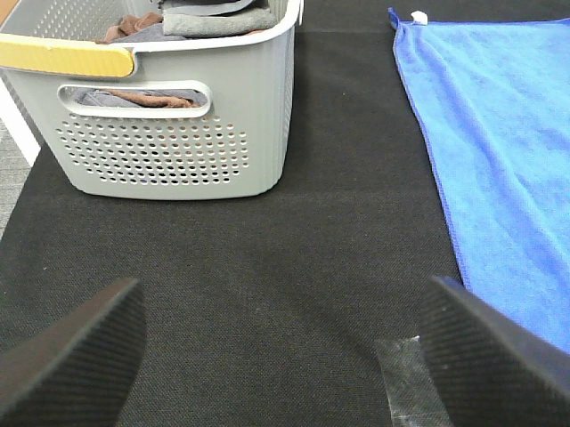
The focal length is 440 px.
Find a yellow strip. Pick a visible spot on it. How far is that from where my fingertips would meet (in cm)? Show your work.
Where the fingertips would meet: pixel (283, 309), depth ≈ 12.1 cm
Yellow strip: pixel (66, 55), depth ≈ 31.5 cm
Forward = object depth − fingertip depth = 31.5 − 12.1 = 19.4 cm
Right of the fingertips ≈ -15.4 cm
Down from the fingertips ≈ -13.0 cm
Straight-line distance = √(forward² + right² + down²) = √(19.4² + (-15.4)² + (-13.0)²) = 28.0 cm
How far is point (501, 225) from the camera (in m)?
0.438
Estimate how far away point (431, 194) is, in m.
0.466
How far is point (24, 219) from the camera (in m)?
0.448
